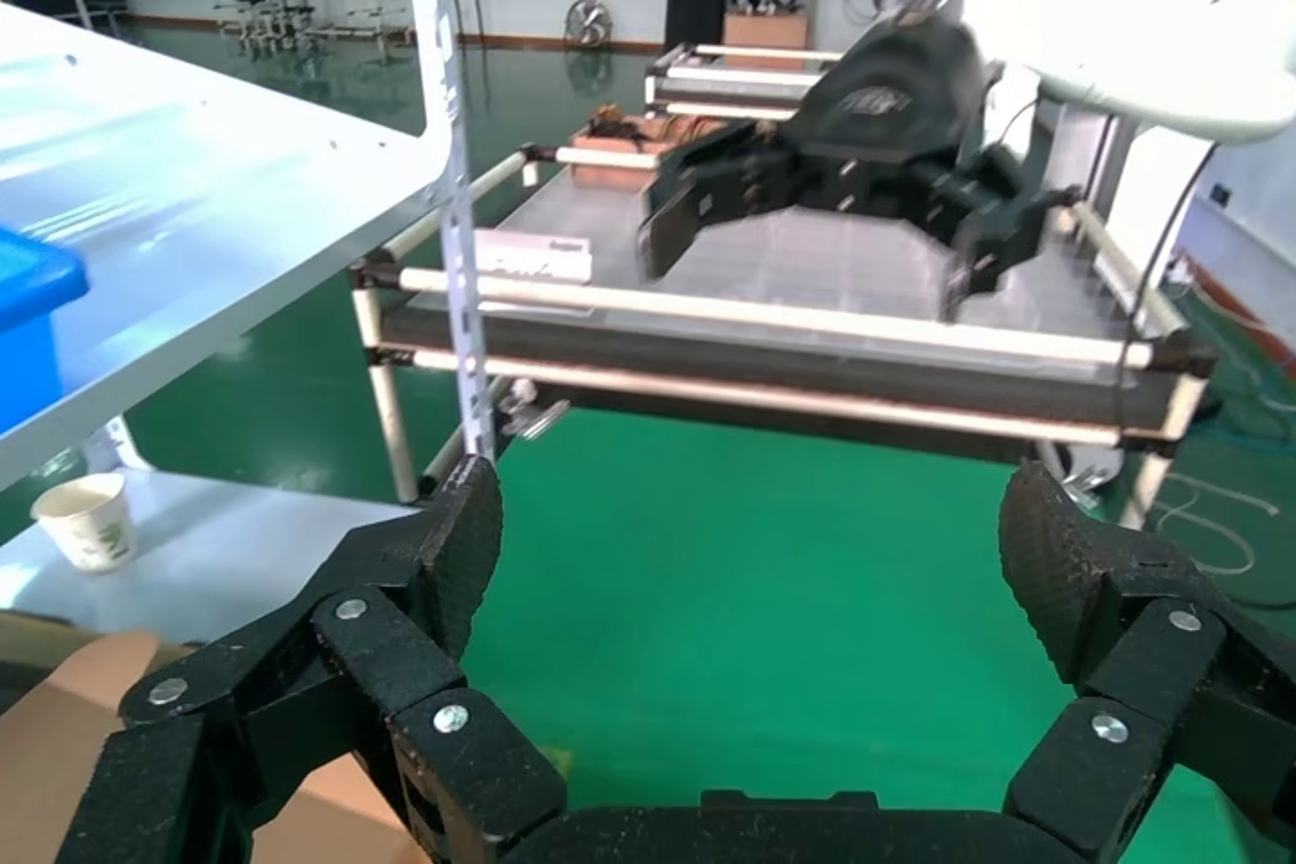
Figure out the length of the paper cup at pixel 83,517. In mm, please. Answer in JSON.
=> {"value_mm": 93}
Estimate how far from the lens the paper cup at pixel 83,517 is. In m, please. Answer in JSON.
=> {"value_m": 0.753}
